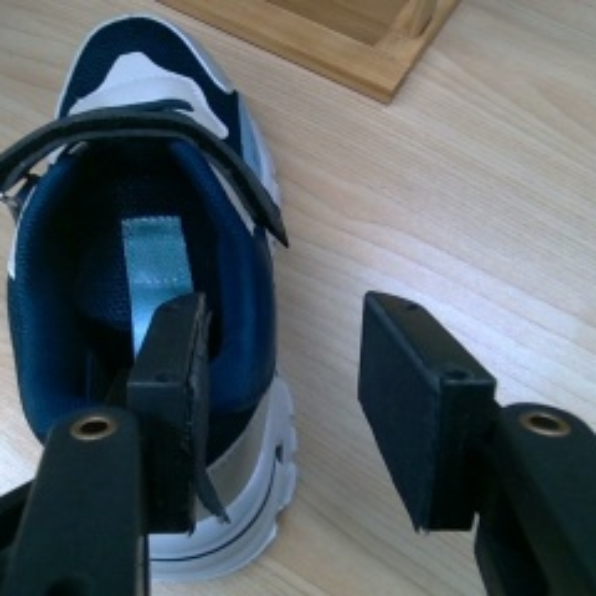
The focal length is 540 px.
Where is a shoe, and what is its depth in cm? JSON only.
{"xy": [147, 214], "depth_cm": 18.3}
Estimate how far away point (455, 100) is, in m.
0.26
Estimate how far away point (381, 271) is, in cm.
23.2
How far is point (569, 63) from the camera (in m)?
0.27
